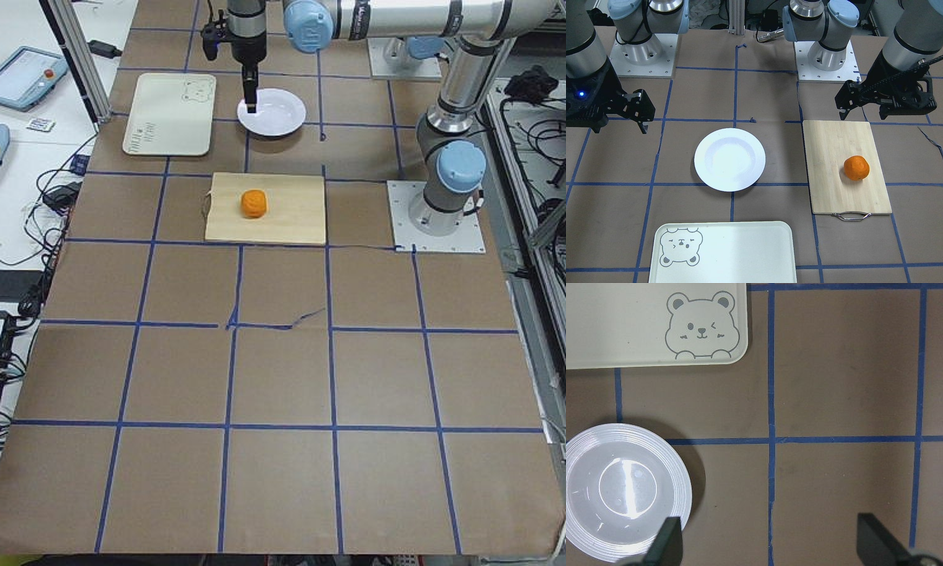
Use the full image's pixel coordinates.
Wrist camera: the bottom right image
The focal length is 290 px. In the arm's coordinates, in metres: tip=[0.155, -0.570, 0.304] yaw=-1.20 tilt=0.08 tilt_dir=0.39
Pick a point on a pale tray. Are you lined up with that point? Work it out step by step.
Pale tray: at (640, 318)
Where the gripper would land: (754, 446)
Error right in the image: about -0.172 m
Error up in the image: about 0.203 m
Image right, in the arm's axes = (cos(yaw), sin(yaw)) = (cos(-1.20), sin(-1.20)) = (0.362, -0.932)
Image up, in the arm's axes = (-sin(yaw), cos(yaw)) = (0.932, 0.362)
Move = error right * image right + error up * image up = -0.172 * (0.362, -0.932) + 0.203 * (0.932, 0.362) = (0.127, 0.234) m
New position = tip + move = (0.155, -0.570) + (0.127, 0.234) = (0.282, -0.336) m
Distance to move = sqrt(0.127^2 + 0.234^2) = 0.266 m
Lined up (within 0.02 m)? 0.266 >= 0.02, so no
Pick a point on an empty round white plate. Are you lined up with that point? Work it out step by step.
Empty round white plate: at (620, 491)
Where the gripper would land: (754, 446)
Error right in the image: about -0.222 m
Error up in the image: about -0.069 m
Image right, in the arm's axes = (cos(yaw), sin(yaw)) = (cos(-1.20), sin(-1.20)) = (0.362, -0.932)
Image up, in the arm's axes = (-sin(yaw), cos(yaw)) = (0.932, 0.362)
Move = error right * image right + error up * image up = -0.222 * (0.362, -0.932) + (-0.069) * (0.932, 0.362) = (-0.145, 0.182) m
New position = tip + move = (0.155, -0.570) + (-0.145, 0.182) = (0.010, -0.388) m
Distance to move = sqrt((-0.145)^2 + 0.182^2) = 0.233 m
Lined up (within 0.02 m)? 0.233 >= 0.02, so no
